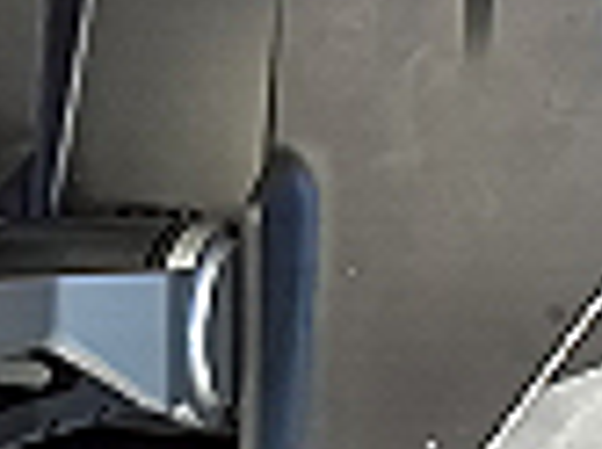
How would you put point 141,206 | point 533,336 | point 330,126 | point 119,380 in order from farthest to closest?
point 141,206 > point 330,126 > point 533,336 > point 119,380

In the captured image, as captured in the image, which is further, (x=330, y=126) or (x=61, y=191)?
(x=61, y=191)

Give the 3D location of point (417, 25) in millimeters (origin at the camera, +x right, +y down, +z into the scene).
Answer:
(73, -125, 415)

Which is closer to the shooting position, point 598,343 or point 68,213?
point 598,343

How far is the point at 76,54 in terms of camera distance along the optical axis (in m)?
0.529

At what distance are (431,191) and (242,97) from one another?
6.26 inches

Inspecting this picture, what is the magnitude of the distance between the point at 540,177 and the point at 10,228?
33.6cm

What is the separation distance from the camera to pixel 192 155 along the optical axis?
0.482 metres

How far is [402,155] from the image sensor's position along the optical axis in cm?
40.8

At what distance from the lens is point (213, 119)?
48.1 centimetres

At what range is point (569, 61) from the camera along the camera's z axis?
15.26 inches

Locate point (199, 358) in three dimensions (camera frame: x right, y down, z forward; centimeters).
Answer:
(-5.5, 7.3, 35.4)

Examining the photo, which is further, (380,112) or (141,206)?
(141,206)

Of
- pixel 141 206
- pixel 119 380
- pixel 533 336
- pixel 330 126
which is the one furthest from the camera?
pixel 141 206

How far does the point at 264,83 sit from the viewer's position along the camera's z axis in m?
0.470

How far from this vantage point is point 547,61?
15.40 inches

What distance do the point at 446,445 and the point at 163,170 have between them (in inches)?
10.85

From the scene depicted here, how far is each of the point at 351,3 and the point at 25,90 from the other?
25.6 cm

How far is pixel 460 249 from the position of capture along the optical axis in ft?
1.284

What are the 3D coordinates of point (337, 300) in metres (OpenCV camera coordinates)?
(0.023, 0.048, 0.406)

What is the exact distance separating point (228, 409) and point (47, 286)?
14.1cm

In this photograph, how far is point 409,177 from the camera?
0.405 meters

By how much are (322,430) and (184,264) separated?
0.136 metres
